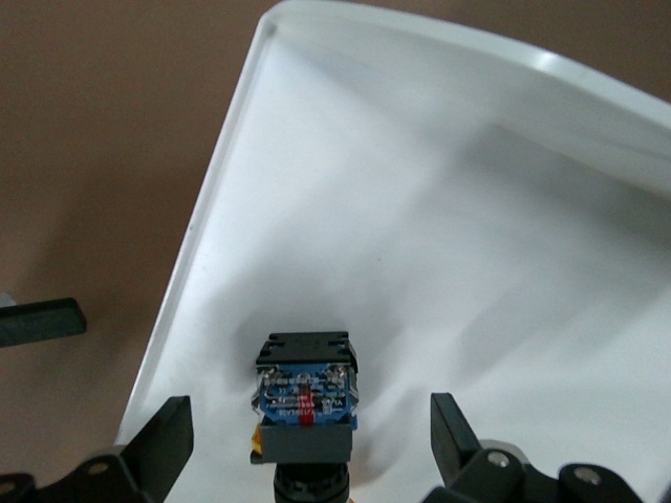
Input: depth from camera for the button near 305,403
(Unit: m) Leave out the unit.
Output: 0.137
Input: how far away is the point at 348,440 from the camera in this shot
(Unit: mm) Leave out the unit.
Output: 139
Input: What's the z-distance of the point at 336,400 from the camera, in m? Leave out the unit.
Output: 0.137
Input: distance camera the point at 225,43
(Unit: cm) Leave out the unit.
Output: 32.6
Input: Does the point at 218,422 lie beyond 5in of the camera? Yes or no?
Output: Yes
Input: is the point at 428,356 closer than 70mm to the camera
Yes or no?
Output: No
